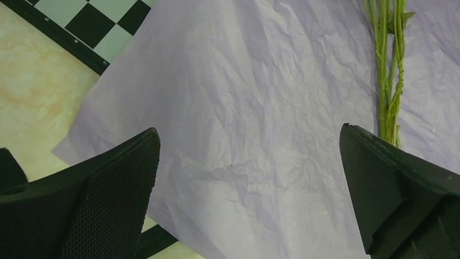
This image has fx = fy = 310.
Input: From the camera's view, does the gripper sit left or right of the purple paper at (241, 72)? Return JSON.
Output: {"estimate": "right"}
Input: fingertips past the purple paper at (241, 72) after moving the gripper 30 cm forward? Return JSON.
Output: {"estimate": true}
